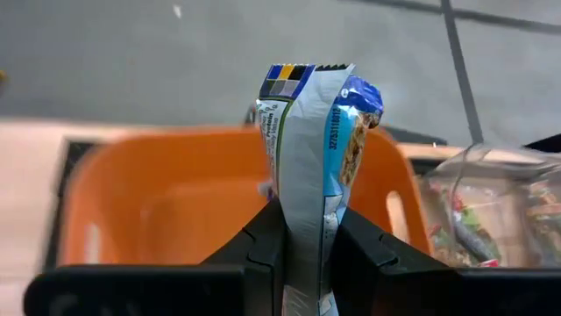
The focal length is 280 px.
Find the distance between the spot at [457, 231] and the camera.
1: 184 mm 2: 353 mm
2: 353 mm

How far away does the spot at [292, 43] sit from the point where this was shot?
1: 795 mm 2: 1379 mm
2: 1379 mm

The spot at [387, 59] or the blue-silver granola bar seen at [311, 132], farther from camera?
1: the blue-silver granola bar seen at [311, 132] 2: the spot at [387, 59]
2: the spot at [387, 59]

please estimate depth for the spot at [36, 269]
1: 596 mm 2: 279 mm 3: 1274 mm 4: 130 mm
2: 279 mm

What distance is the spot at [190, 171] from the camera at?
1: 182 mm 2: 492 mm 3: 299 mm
3: 299 mm

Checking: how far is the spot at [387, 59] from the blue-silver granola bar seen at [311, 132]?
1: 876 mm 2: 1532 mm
2: 1532 mm

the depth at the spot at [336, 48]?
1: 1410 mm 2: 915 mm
1: 1410 mm

